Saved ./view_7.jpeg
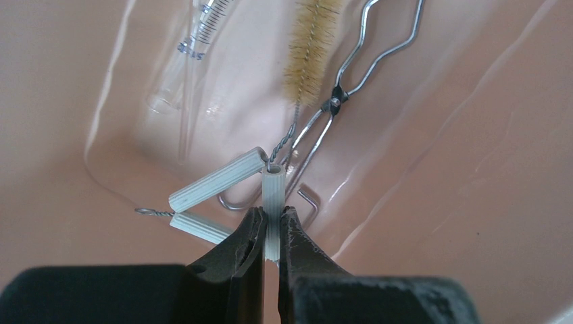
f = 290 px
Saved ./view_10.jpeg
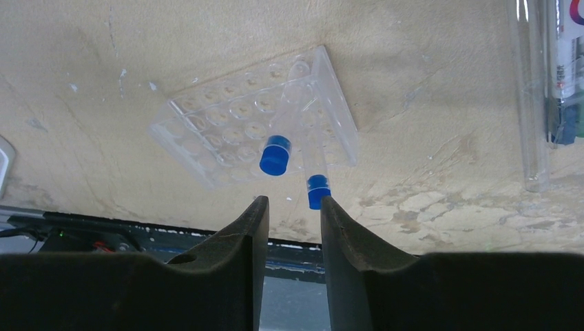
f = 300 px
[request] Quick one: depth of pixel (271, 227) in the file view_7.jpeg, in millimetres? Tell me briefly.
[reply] That's 110mm.
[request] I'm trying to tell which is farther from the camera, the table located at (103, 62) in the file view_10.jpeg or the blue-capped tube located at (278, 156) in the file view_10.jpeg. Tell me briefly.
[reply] The table is further away.
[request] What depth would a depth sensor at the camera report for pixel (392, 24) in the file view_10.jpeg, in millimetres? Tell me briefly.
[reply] Roughly 166mm.
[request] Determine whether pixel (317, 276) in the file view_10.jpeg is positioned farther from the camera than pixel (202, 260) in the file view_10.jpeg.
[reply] yes
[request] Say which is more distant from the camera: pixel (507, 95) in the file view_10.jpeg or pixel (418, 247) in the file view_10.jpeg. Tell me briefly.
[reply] Looks like pixel (418, 247) in the file view_10.jpeg.
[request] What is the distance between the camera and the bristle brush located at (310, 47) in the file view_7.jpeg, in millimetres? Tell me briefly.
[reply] Estimated at 179mm.
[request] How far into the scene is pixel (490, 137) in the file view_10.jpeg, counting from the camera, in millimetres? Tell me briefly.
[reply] 216mm.
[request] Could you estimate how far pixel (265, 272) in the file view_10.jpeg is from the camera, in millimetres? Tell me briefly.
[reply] I'd estimate 478mm.
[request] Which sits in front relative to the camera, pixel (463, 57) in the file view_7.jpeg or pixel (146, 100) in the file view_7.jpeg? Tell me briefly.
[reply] Pixel (463, 57) in the file view_7.jpeg, by the look of it.
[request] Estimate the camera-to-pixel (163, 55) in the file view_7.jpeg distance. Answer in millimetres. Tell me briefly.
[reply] The depth is 190mm.
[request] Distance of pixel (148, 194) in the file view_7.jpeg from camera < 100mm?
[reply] no
